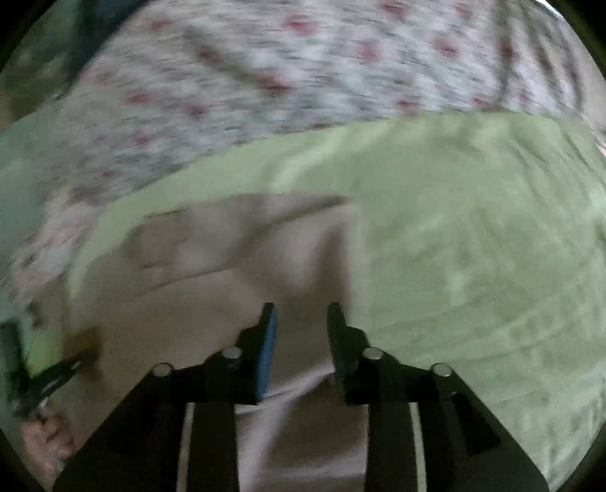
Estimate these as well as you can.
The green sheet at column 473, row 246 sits 15.5 centimetres from the camera.
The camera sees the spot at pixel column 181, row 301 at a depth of 22.6 centimetres.
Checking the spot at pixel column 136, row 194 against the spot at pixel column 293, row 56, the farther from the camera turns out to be the spot at pixel column 136, row 194.
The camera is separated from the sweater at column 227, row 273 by 23.2 centimetres.
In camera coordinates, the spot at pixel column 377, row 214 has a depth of 21.0 centimetres.
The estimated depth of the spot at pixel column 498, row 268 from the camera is 13.5 centimetres.
